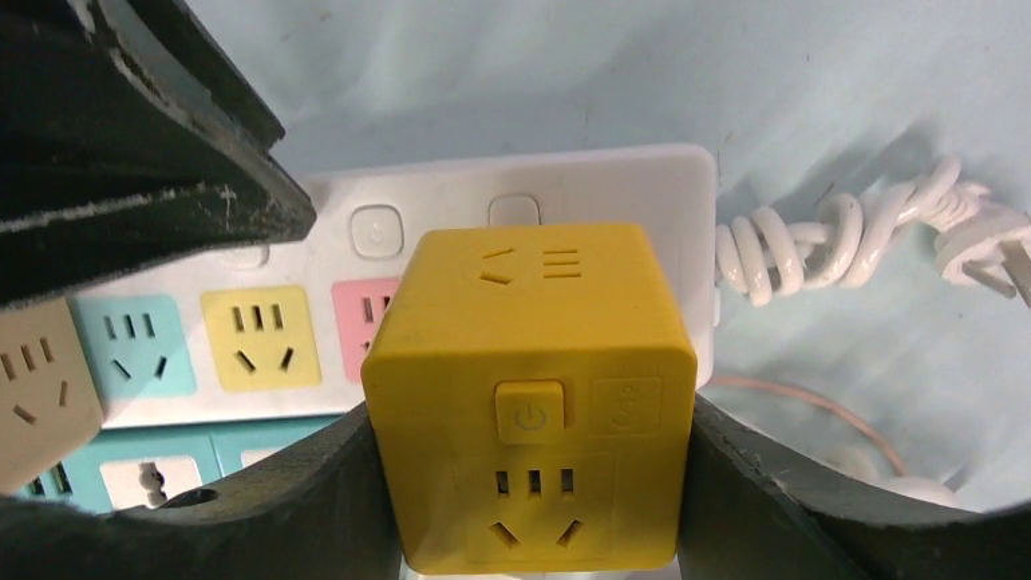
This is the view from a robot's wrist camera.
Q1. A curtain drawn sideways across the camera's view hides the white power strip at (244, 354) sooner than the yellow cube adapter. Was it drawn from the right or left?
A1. left

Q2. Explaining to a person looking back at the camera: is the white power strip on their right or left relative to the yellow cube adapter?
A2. right

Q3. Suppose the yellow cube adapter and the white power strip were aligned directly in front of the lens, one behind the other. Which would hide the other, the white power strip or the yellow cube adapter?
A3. the yellow cube adapter

